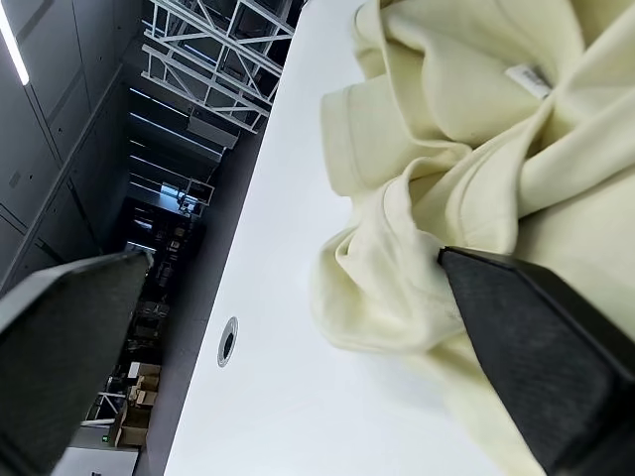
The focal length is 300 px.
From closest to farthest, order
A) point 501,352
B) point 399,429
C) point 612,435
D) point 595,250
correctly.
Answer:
1. point 612,435
2. point 501,352
3. point 595,250
4. point 399,429

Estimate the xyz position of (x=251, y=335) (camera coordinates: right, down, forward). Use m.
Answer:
(-0.076, 0.101, 0.357)

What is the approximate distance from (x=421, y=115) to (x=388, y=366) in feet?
0.438

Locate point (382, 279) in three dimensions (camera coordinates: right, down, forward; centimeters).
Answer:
(2.7, 1.1, 11.9)

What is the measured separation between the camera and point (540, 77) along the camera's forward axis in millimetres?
127

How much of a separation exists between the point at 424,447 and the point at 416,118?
0.154 m

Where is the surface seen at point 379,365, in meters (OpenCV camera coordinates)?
(0.037, 0.066, 0.174)

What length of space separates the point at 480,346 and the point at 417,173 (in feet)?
0.297

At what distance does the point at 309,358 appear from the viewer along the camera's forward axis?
0.241m

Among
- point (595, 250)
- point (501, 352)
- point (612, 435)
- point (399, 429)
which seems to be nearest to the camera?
point (612, 435)

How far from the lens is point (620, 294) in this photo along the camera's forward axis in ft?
0.314

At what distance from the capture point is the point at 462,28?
0.137 meters

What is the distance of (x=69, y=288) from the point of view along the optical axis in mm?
61

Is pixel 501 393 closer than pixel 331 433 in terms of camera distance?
Yes

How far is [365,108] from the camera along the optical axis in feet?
0.557

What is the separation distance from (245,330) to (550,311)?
361mm

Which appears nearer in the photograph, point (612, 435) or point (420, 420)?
point (612, 435)

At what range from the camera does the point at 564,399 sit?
0.165 ft

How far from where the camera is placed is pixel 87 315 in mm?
67

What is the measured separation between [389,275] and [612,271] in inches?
2.82

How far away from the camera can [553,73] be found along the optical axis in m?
0.124

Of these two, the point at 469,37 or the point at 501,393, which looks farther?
the point at 469,37
